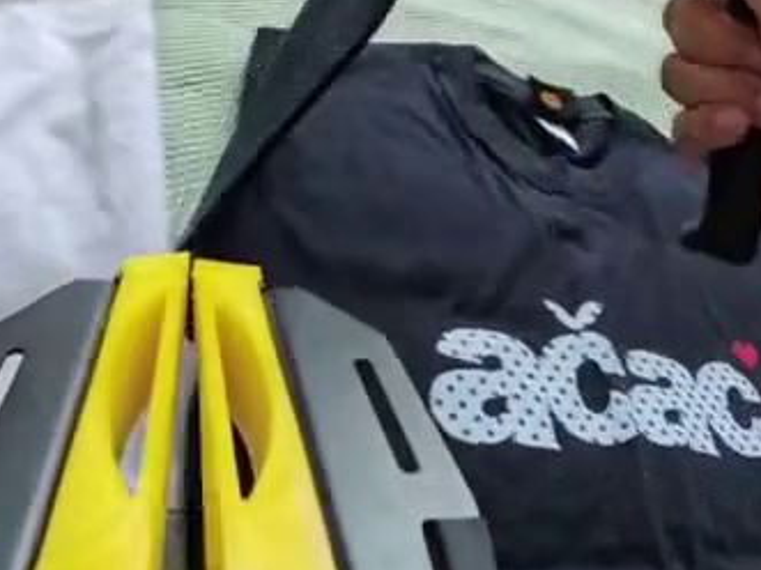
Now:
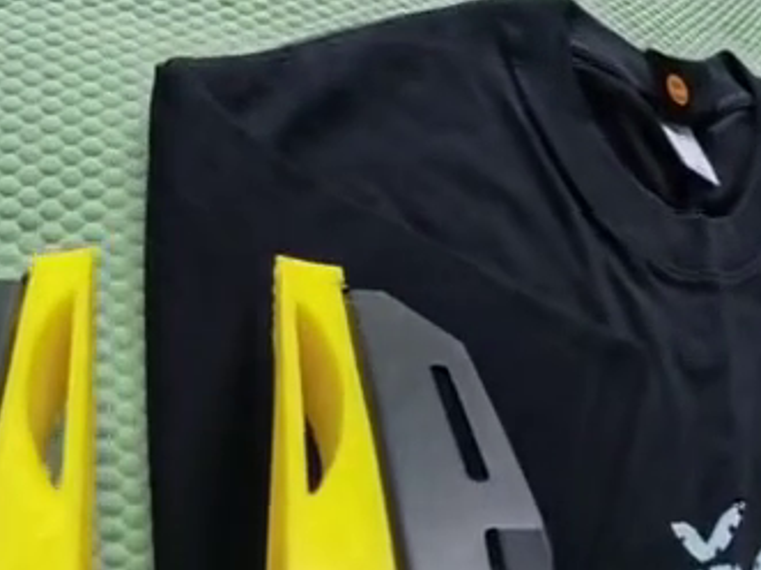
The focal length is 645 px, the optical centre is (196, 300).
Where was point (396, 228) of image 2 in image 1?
[365, 119]
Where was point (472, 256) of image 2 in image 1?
[406, 140]
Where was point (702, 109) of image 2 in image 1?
[570, 115]
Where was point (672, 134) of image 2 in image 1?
[545, 123]
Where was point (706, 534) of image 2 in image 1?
[578, 317]
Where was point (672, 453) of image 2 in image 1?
[543, 263]
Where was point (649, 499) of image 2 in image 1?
[527, 279]
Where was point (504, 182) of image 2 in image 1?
[428, 117]
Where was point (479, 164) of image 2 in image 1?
[414, 107]
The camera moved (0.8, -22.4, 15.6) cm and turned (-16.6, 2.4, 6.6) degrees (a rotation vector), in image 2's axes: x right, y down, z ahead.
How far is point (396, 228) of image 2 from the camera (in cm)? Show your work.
In image 1: (365, 119)
Lens distortion: small
With the camera's turn undone = (365, 119) rotated by (16.6, -2.4, -6.6) degrees = (322, -124)
Disparity in y = -124 − 228 = -352 px
Pixels from centre = -124 − 300 = -424 px
Depth = (focal length × move down − pixels from centre × move ahead) / disparity = (645 × (-22.4) − (-424) × 15.6) / (-352) = (-14448 − (-6614.4)) / (-352) = -7833.6 / (-352) = 22.3 cm
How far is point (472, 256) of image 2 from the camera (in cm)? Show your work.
In image 1: (406, 140)
Lens distortion: too large to triangulate
Estimated depth ≈ 21.9 cm
